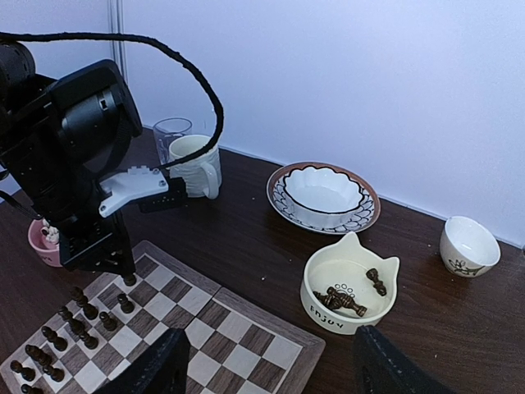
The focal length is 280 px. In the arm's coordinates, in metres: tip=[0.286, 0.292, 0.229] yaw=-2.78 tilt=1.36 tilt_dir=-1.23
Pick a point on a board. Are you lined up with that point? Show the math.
Board: pixel (247, 350)
Where the gripper would land if it went straight down: below the picture
Gap right in the picture ≈ -0.013 m
Gap up in the picture ≈ 0.076 m
Picture right, in the arm's axes = (cos(yaw), sin(yaw)) = (cos(-2.78), sin(-2.78)) = (-0.935, -0.354)
Picture up, in the arm's axes = (-sin(yaw), cos(yaw)) = (0.354, -0.935)
Move = gap right × picture right + gap up × picture up = -0.013 × (-0.935, -0.354) + 0.076 × (0.354, -0.935) = (0.039, -0.066) m
Target = tip + move = (0.286, 0.292) + (0.039, -0.066) = (0.325, 0.226) m
Length of the move = √(0.039² + (-0.066)²) = 0.077 m
Lined up (within 0.02 m)? 0.077 ≥ 0.02, so no
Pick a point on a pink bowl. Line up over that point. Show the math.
Pink bowl: pixel (50, 254)
Where the gripper would land if it went straight down: below the picture
Gap right in the picture ≈ -0.312 m
Gap up in the picture ≈ 0.164 m
Picture right, in the arm's axes = (cos(yaw), sin(yaw)) = (cos(-2.78), sin(-2.78)) = (-0.935, -0.354)
Picture up, in the arm's axes = (-sin(yaw), cos(yaw)) = (0.354, -0.935)
Move = gap right × picture right + gap up × picture up = -0.312 × (-0.935, -0.354) + 0.164 × (0.354, -0.935) = (0.350, -0.043) m
Target = tip + move = (0.286, 0.292) + (0.350, -0.043) = (0.636, 0.249) m
Length of the move = √(0.350² + (-0.043)²) = 0.353 m
Lined up to begin with (within 0.02 m)? 0.353 ≥ 0.02, so no
